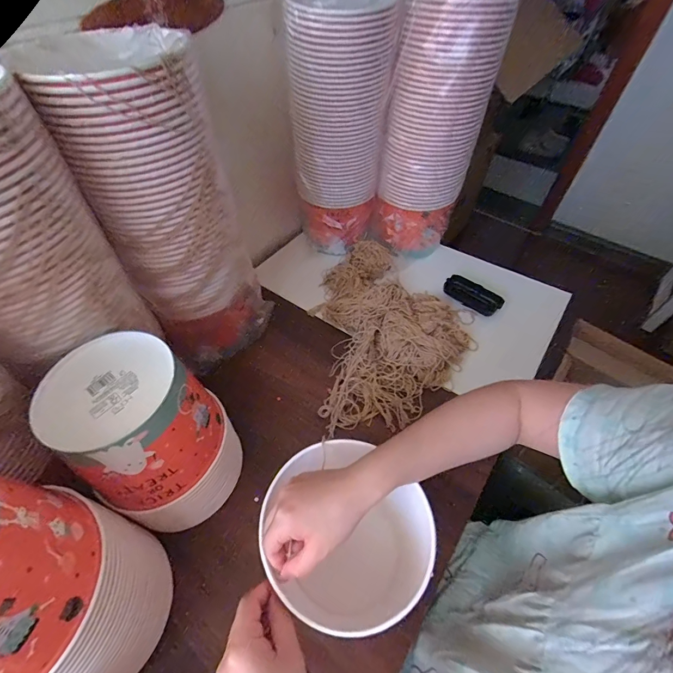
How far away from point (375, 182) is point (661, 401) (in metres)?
0.551

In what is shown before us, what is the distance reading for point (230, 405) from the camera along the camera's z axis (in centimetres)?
56.9

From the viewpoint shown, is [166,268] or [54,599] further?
[166,268]

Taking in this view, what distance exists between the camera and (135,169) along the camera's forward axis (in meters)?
0.343

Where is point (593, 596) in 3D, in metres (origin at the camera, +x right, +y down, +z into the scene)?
(0.175, 0.177, 0.257)

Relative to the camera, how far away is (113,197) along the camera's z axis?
35.7cm

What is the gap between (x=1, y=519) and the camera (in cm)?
22.5

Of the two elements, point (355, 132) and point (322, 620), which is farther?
point (355, 132)

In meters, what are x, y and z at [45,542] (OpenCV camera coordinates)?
(-0.208, 0.146, 0.251)

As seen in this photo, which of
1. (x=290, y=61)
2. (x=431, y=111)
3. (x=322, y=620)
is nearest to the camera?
(x=322, y=620)

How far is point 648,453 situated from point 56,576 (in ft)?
1.420

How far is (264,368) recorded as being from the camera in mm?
621

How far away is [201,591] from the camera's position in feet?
1.412

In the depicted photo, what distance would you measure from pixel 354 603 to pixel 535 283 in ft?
2.222

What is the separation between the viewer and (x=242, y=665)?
0.265 metres

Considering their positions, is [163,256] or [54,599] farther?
[163,256]

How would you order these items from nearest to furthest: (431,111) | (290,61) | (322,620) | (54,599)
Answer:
(54,599) < (322,620) < (290,61) < (431,111)

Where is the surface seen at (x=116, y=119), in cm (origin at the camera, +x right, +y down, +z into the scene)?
(-19.6, -19.3, 30.5)

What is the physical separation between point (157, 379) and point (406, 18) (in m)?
0.578

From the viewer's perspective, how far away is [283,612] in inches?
12.19

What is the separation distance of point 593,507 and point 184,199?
47.9cm

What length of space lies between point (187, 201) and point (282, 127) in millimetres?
329

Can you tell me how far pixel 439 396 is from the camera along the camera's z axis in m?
0.590
